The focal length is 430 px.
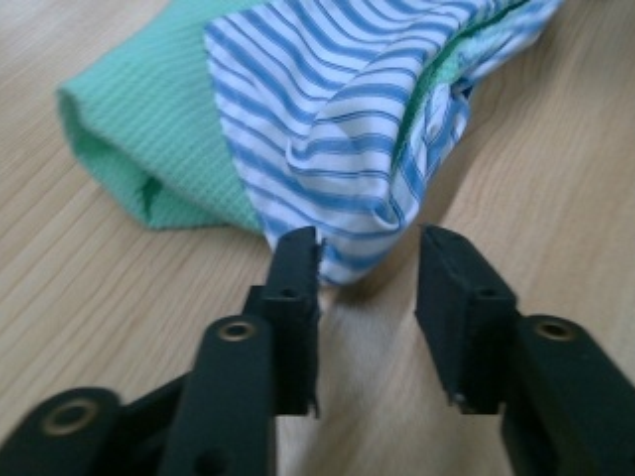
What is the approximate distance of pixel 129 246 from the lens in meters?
0.143

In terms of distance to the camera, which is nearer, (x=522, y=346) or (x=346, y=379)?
(x=522, y=346)

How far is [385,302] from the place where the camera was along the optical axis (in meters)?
0.125

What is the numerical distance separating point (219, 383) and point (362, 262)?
0.050 m

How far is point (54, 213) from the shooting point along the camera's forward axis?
0.501 ft

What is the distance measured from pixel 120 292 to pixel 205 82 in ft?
0.238

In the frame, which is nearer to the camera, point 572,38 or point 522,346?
point 522,346

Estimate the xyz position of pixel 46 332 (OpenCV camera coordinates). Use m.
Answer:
(-0.083, 0.029, 0.132)

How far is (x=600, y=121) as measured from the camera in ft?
0.482

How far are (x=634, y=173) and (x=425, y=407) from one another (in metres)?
0.101

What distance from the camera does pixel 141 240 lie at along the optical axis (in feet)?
0.472

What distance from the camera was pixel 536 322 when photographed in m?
0.070

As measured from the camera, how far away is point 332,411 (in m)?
0.113

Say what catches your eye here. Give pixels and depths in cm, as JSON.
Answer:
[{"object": "garment", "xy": [340, 119], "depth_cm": 10.2}]

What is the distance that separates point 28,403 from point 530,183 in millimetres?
165

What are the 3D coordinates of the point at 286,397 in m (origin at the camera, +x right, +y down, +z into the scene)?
(-0.006, 0.029, 0.078)

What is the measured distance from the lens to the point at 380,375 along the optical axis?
0.116 metres

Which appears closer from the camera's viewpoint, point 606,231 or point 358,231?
point 358,231
